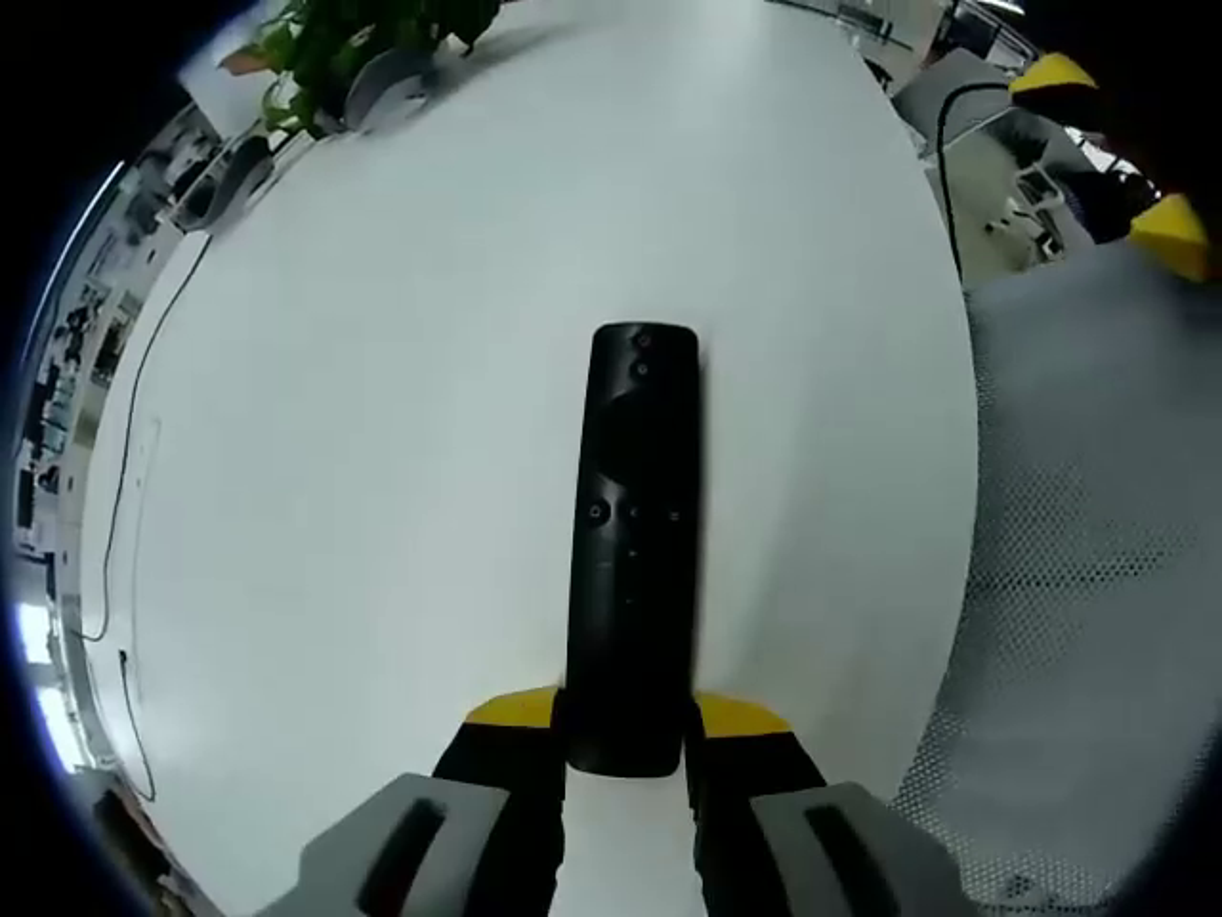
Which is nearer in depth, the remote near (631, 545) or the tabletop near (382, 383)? the remote
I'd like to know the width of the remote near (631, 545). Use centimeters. 3.5 cm
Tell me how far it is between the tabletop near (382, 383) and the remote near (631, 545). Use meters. 0.129 m
